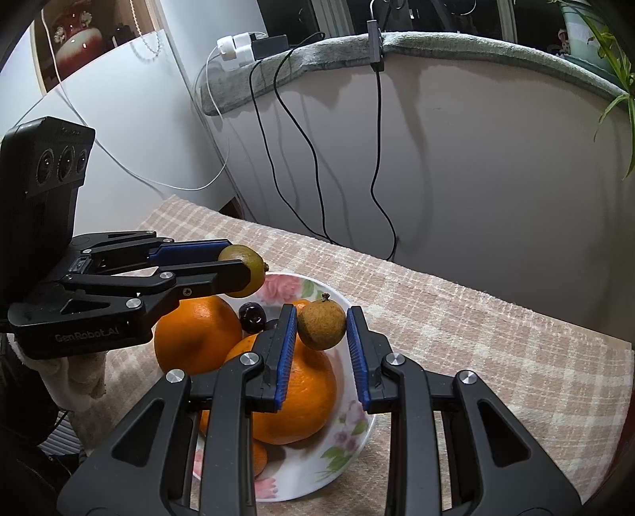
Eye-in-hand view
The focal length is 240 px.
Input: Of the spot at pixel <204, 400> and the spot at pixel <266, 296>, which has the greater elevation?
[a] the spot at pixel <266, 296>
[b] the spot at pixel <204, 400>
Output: [b]
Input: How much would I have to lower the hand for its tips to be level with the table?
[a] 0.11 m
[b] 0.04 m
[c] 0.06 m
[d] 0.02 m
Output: [c]
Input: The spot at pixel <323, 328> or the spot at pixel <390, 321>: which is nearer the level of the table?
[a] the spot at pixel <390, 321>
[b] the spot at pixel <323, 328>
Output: [a]
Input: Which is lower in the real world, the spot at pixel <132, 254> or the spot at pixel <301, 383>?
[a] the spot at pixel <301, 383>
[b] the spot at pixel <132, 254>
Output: [a]
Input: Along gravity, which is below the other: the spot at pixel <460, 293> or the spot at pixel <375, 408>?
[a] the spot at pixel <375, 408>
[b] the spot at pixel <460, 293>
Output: [b]
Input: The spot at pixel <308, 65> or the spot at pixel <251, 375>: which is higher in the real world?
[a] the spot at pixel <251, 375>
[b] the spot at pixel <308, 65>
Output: [b]
